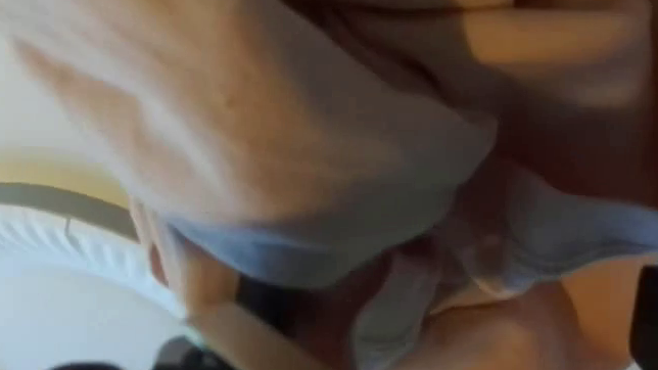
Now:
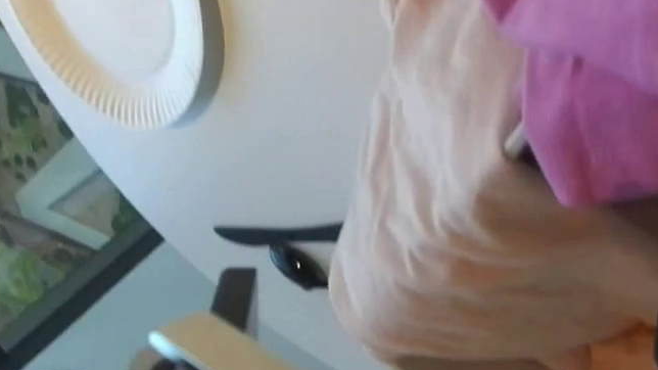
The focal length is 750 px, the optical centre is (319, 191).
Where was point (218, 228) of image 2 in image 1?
out of view
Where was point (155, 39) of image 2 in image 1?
out of view
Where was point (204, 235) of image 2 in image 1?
out of view
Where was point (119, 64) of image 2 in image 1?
out of view
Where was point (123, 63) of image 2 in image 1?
out of view
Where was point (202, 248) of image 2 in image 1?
out of view
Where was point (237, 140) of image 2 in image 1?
out of view
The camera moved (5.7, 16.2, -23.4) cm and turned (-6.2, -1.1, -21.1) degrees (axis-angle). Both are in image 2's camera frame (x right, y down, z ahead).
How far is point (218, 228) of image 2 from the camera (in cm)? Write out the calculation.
Match in image 1: out of view, so can't triangulate
Depth by eye ≈ 69.9 cm
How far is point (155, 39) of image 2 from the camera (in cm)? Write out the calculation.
Match in image 1: out of view, so can't triangulate
Depth by eye ≈ 59.8 cm
